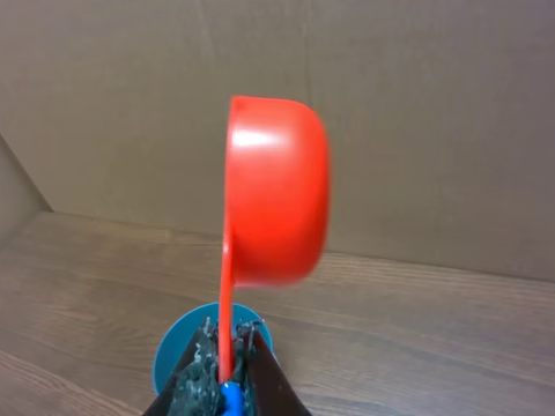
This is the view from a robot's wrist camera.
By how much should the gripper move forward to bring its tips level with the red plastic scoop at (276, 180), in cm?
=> 1.1 centimeters.
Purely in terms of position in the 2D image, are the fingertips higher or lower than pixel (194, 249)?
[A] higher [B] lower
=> B
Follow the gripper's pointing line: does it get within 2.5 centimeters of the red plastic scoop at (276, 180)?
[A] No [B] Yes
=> A
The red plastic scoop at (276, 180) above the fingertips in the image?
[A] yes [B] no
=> A
